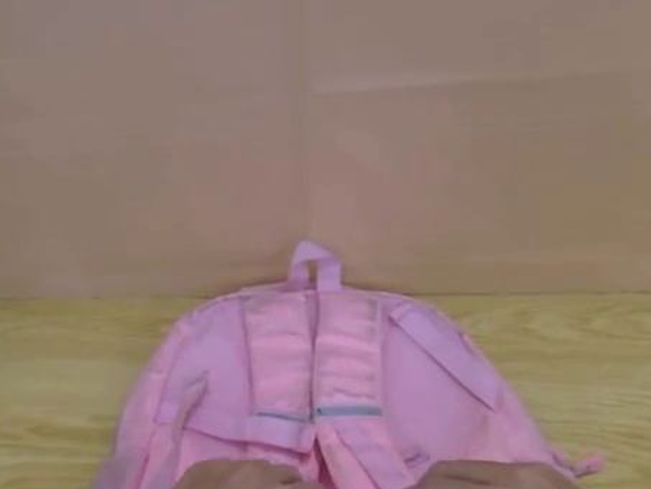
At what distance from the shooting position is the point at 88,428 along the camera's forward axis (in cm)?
61.5

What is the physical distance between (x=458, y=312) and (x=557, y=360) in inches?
4.19

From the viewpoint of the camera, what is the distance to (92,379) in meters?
0.66

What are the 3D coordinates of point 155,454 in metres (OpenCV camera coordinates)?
(-0.138, 0.194, 0.542)

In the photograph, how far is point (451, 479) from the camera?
418 millimetres

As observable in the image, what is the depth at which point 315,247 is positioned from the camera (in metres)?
0.69

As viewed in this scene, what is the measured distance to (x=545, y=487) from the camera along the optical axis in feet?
1.33

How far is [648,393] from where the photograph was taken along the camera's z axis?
0.66 meters

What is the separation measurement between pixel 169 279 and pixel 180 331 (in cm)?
9.9

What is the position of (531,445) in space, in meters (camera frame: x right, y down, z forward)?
(0.159, 0.178, 0.586)

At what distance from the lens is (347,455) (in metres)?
0.52

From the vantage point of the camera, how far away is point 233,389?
59.9cm

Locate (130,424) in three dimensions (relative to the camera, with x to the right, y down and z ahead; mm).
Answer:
(-169, 177, 574)

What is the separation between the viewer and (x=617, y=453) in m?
0.61
